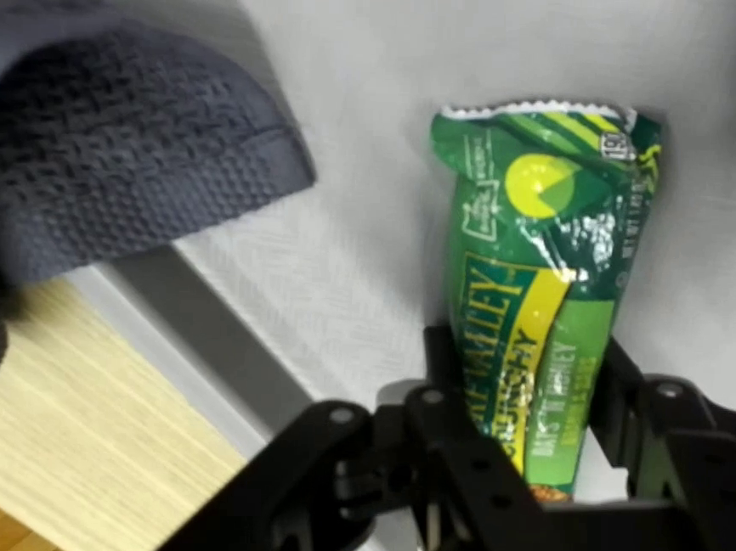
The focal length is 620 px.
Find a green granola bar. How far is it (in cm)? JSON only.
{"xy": [557, 228], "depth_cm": 13.1}
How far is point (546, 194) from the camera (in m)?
0.129
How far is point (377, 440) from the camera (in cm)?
12.3
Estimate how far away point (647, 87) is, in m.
0.142
